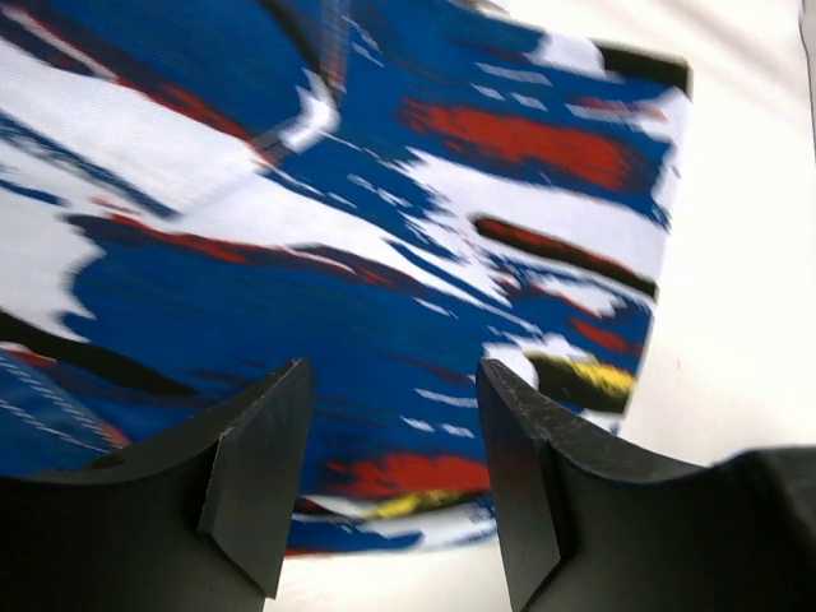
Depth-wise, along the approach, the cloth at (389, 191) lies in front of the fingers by 91 mm.
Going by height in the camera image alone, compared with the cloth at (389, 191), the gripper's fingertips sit lower.
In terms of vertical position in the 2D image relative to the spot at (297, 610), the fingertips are further up.
